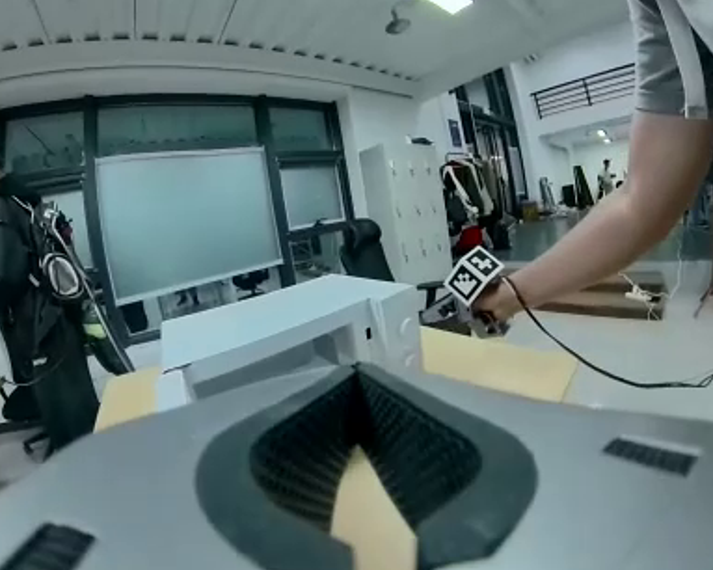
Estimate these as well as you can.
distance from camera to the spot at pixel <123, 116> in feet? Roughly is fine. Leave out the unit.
6

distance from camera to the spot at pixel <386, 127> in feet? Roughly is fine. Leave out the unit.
11

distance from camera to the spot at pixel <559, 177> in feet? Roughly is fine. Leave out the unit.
14

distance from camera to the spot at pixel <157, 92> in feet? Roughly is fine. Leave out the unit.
6

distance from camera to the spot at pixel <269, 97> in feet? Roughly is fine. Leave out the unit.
9

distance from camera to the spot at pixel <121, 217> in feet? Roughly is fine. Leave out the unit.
7

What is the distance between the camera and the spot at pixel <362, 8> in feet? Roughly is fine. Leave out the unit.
6

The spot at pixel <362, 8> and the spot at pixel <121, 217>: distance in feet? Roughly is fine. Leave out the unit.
9

